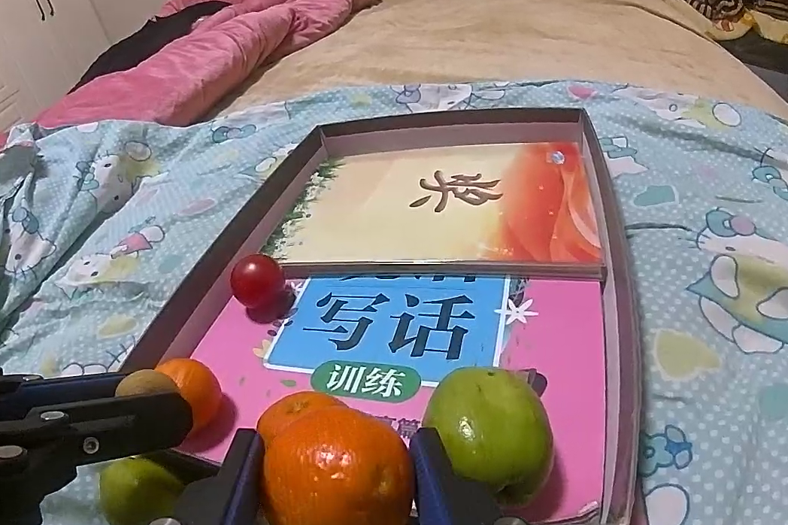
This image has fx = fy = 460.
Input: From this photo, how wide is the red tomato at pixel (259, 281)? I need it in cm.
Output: 3.1
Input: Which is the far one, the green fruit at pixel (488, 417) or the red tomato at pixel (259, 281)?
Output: red tomato
